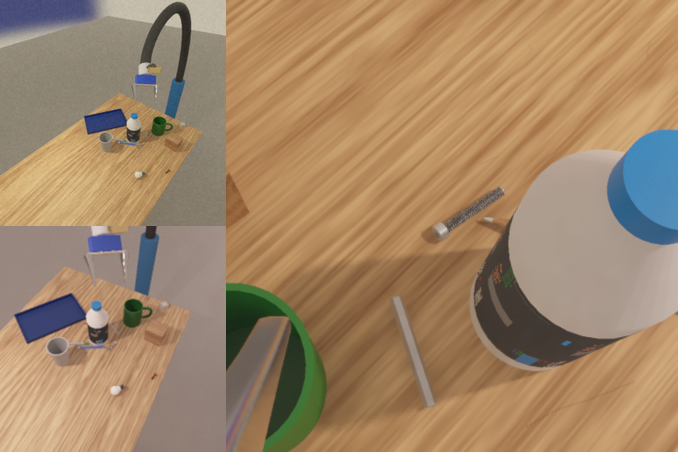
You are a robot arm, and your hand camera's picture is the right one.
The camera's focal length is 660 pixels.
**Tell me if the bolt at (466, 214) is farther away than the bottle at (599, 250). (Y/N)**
Y

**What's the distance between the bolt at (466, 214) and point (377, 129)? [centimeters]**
7.0

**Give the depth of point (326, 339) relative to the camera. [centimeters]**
32.3

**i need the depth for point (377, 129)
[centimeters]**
36.3

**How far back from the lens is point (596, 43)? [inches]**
15.7

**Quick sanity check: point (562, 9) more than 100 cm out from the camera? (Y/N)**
N

